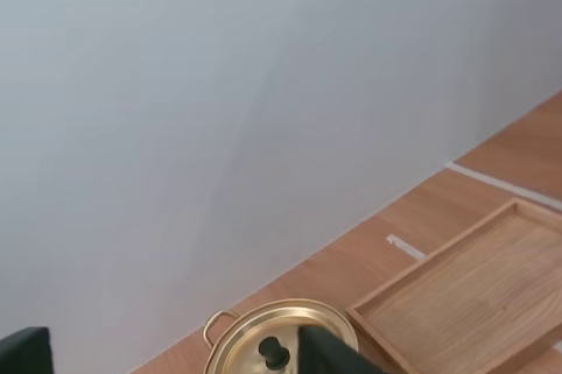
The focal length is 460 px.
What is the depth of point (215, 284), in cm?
65.4
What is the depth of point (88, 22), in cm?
46.1
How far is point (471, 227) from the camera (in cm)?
55.8
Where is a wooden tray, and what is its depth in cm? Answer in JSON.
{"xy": [479, 308], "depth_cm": 48.8}
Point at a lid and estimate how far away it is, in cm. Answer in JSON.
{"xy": [252, 366], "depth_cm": 47.9}
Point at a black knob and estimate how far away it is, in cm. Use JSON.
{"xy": [275, 354], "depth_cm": 45.4}
